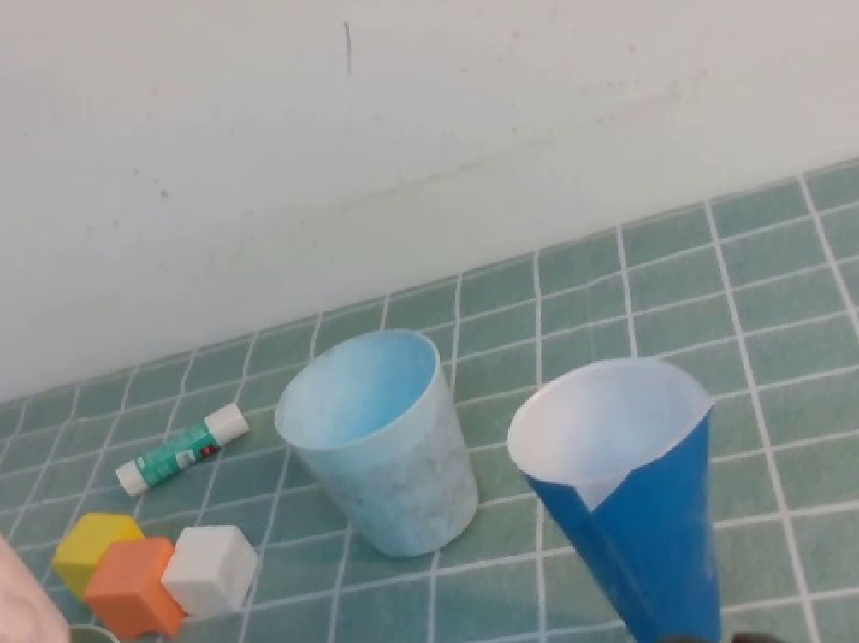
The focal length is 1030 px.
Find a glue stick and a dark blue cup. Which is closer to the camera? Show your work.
Glue stick: pixel (182, 447), depth ≈ 63.4 cm
Dark blue cup: pixel (628, 496), depth ≈ 29.9 cm
Comparison: 29.9 < 63.4
Answer: dark blue cup
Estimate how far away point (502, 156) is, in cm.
61.0
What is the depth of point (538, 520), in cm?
47.6
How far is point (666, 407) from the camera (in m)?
0.322
